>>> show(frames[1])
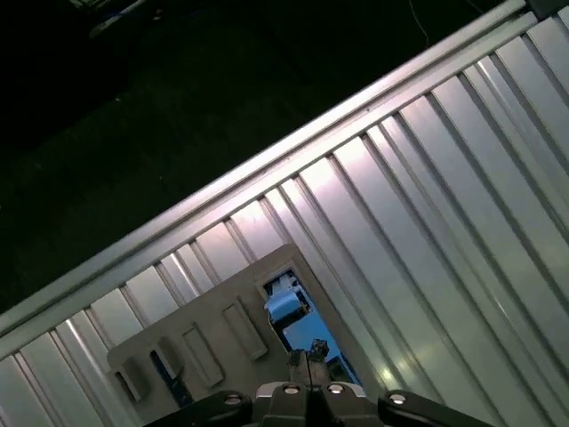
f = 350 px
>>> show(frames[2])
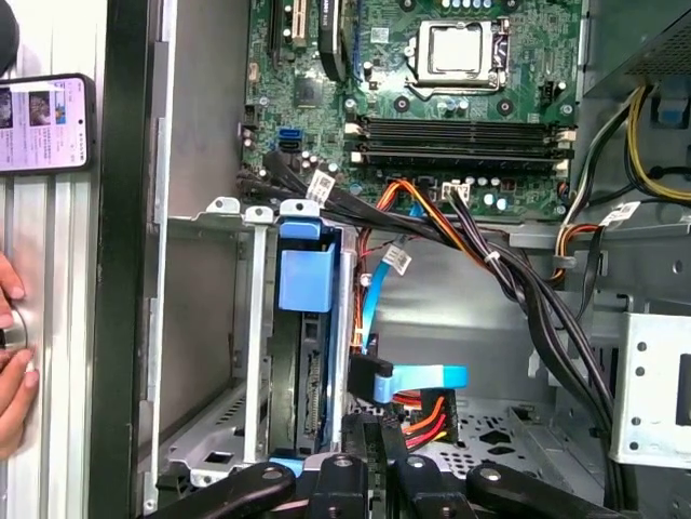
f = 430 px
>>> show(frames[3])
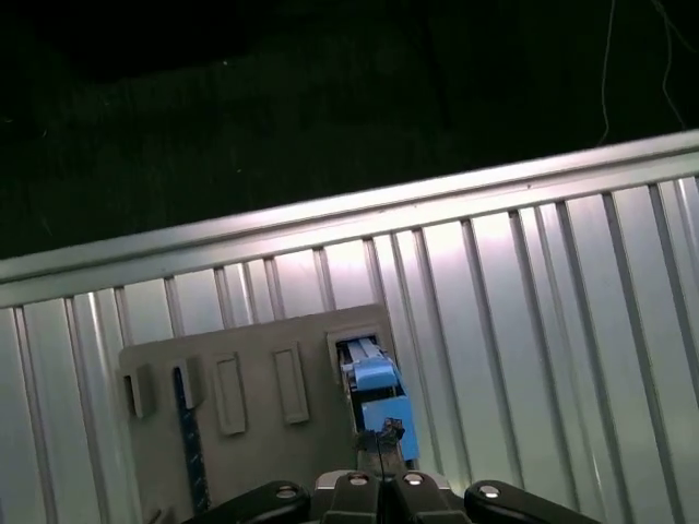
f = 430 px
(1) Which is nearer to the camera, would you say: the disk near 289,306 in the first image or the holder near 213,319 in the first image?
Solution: The disk.
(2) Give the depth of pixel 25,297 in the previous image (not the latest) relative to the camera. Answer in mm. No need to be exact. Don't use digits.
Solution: Three hundred seventy-one millimetres.
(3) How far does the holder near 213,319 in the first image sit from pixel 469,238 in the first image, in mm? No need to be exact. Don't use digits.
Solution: Two hundred sixty-two millimetres.
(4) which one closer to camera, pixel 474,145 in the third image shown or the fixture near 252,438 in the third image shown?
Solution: The fixture near 252,438 in the third image shown.
